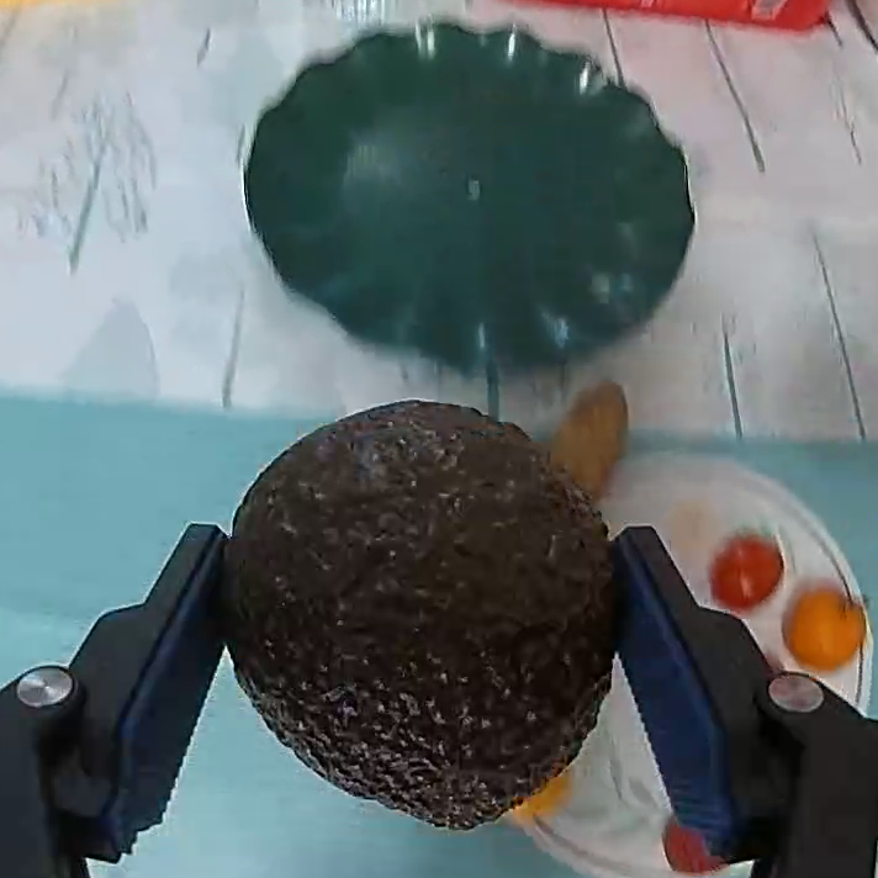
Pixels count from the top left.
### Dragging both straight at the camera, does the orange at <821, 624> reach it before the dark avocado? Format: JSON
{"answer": "no"}

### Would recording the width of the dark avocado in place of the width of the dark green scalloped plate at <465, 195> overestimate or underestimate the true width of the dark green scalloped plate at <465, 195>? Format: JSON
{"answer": "underestimate"}

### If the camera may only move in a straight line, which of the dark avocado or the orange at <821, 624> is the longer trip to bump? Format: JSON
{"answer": "the orange"}

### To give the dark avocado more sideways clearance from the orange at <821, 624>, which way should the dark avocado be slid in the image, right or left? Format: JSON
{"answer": "left"}

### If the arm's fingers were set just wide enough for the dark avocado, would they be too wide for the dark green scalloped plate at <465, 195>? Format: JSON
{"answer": "no"}

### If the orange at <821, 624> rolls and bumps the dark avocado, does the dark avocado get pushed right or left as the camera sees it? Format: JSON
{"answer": "left"}

